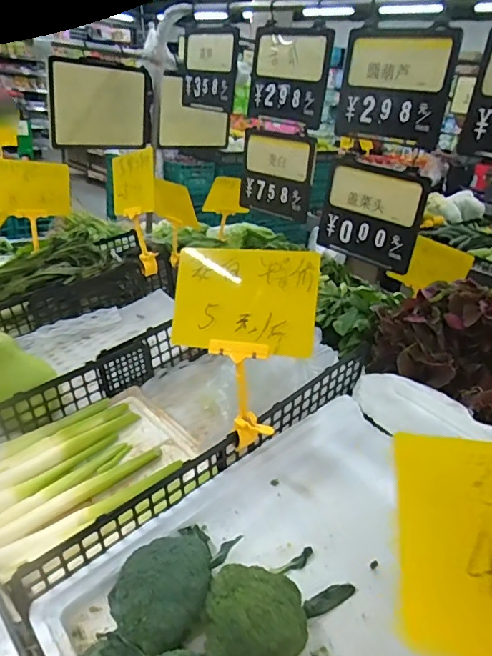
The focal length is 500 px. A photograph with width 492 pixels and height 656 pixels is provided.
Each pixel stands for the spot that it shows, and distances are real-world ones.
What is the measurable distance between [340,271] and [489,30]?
3.879 feet

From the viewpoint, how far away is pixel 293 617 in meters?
0.516

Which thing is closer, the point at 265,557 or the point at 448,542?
the point at 448,542

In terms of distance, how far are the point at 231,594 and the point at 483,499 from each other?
0.298m

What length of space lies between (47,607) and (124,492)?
205 millimetres

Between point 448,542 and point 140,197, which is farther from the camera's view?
point 140,197

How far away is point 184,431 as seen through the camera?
0.879 m

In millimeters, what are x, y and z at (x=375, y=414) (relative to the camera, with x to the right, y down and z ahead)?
(230, 155, 895)

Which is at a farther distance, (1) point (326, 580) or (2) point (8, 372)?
(2) point (8, 372)

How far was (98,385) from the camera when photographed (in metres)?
0.942

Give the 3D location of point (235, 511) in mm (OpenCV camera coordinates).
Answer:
(-15, 265, 726)

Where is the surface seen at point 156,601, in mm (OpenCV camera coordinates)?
(-93, 285, 524)

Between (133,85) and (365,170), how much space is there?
907 millimetres

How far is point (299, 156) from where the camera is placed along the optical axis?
1.195m

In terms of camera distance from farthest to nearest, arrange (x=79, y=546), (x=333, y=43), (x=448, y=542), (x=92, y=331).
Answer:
(x=92, y=331) > (x=333, y=43) > (x=79, y=546) > (x=448, y=542)

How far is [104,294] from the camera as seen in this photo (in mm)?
1283

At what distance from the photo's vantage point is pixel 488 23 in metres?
0.853

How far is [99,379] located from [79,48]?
114.0 centimetres

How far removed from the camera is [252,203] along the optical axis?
4.396 ft

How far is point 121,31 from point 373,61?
87.4 cm

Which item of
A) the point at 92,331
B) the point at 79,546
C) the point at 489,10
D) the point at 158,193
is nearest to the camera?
the point at 79,546

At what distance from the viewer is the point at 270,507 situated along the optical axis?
0.729 metres

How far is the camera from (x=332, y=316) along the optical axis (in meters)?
1.207
